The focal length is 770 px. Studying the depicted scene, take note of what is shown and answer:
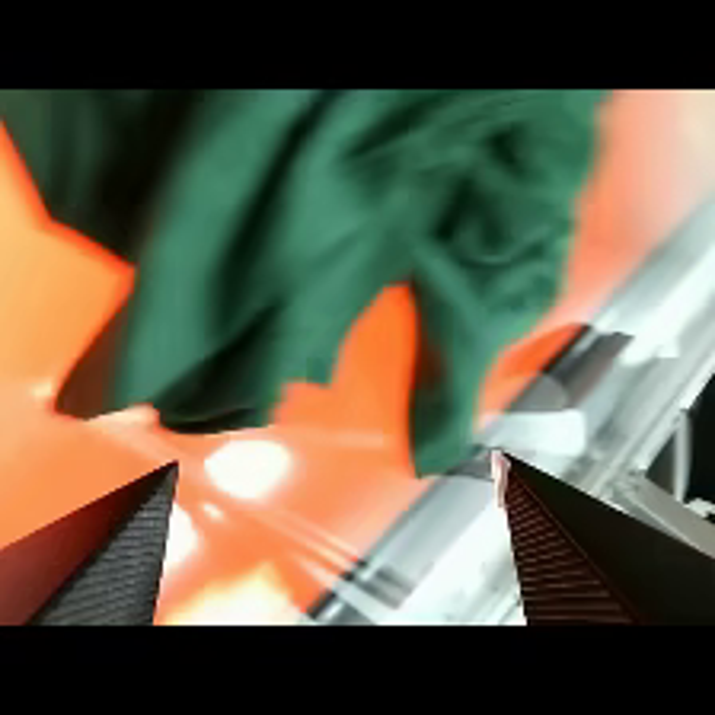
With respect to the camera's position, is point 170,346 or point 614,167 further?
point 614,167

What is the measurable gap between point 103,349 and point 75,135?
0.072 metres

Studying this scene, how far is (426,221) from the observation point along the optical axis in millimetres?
376

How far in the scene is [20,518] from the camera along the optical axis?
0.891 ft

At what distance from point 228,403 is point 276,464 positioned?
64mm

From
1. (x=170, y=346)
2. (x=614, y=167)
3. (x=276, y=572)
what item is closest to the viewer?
(x=170, y=346)

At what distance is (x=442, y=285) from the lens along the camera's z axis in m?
0.399

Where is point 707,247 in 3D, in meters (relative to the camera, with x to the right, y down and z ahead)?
(0.338, -0.111, 0.694)

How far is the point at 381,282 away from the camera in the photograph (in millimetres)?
368

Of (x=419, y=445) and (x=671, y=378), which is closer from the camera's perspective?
(x=419, y=445)

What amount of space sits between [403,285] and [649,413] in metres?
0.364

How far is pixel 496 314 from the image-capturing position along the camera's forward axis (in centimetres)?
44.5

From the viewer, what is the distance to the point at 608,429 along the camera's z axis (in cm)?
60.6

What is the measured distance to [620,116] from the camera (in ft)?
1.701

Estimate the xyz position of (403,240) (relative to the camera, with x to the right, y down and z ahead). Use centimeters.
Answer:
(3.4, -6.2, 36.7)

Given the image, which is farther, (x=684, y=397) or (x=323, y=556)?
(x=684, y=397)

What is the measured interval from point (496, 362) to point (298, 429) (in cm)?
15.4

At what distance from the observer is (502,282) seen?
0.442 meters

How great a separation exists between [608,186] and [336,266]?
289 millimetres

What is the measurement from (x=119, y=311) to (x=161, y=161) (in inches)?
2.11

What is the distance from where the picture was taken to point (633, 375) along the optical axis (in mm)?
623

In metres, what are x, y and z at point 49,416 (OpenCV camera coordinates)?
(-0.099, 0.016, 0.267)

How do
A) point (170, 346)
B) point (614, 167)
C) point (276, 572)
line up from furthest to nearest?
point (614, 167)
point (276, 572)
point (170, 346)
